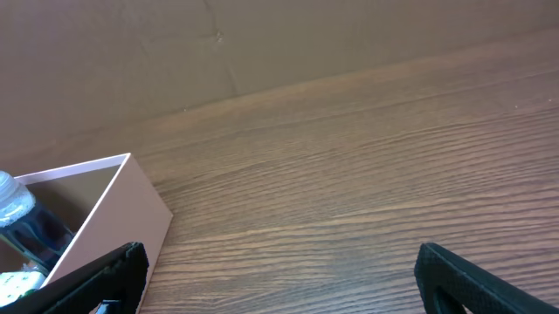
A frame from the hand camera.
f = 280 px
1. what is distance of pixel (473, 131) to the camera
Roughly 36.3 centimetres.
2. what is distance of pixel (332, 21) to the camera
Roughly 54.5 centimetres.
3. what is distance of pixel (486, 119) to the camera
Roughly 37.4 centimetres.
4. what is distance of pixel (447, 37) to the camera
Roughly 57.0 centimetres.
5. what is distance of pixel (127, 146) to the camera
Roughly 55.6 centimetres.
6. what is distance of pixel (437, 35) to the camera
Roughly 56.6 centimetres.
